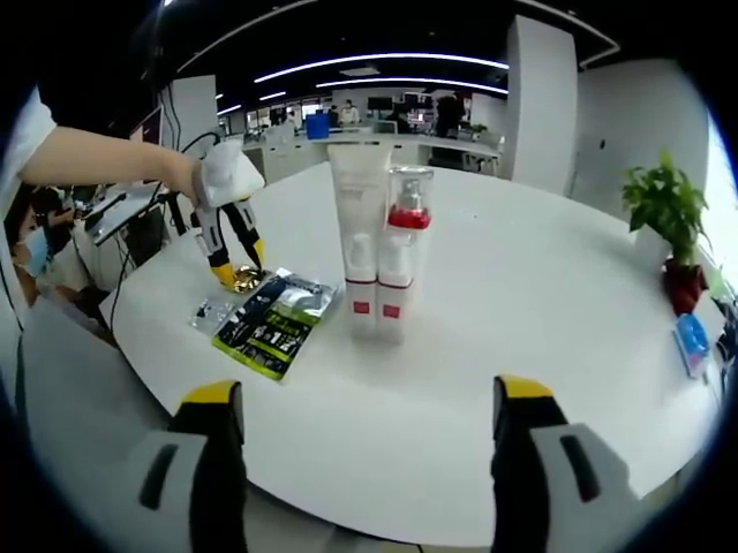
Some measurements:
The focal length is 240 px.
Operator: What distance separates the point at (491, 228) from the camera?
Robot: about 0.475 m
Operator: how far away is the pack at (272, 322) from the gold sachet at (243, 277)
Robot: about 0.114 m
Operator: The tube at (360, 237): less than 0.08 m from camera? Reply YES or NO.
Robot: NO
